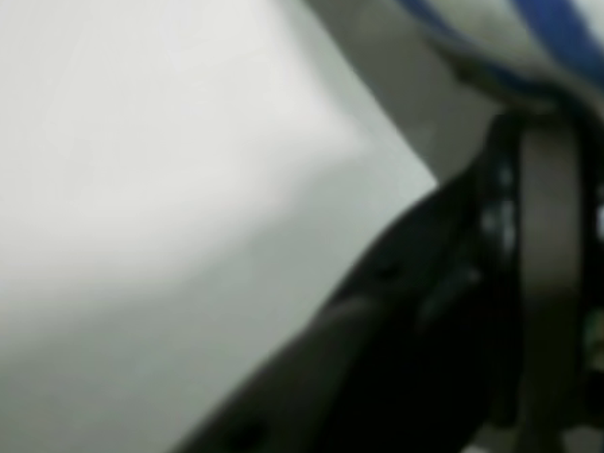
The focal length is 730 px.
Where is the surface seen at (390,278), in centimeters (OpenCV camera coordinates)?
(1.0, 0.6, 8.7)

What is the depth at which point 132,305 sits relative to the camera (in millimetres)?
118

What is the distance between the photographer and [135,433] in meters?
0.118

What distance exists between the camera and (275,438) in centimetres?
6.7

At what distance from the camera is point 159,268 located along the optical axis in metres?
0.119

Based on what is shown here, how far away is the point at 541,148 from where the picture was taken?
0.301ft

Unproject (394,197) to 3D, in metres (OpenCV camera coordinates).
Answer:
(0.015, -0.005, 0.118)

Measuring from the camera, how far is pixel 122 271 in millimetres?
119

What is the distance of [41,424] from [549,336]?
71mm

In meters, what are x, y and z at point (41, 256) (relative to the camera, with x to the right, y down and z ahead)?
(-0.034, 0.004, 0.119)

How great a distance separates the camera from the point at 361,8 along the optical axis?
11.9 cm

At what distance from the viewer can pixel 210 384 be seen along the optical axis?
4.62 inches

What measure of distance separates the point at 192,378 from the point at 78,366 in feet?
0.049

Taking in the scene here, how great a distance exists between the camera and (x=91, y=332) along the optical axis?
4.67 inches
